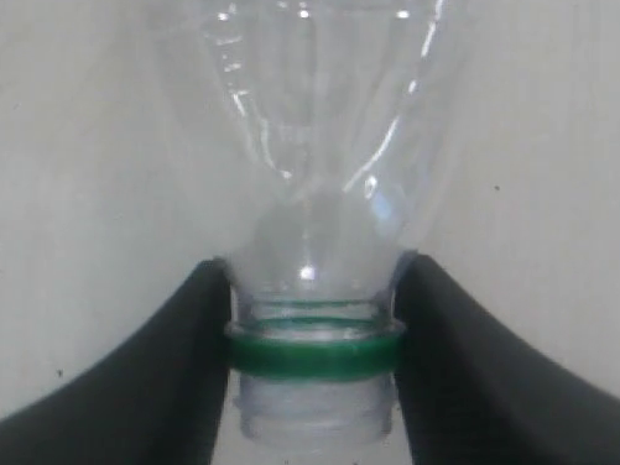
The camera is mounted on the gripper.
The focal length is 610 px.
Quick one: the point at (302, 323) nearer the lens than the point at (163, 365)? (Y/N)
N

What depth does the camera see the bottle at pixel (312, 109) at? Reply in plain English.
5.4 inches, roughly.

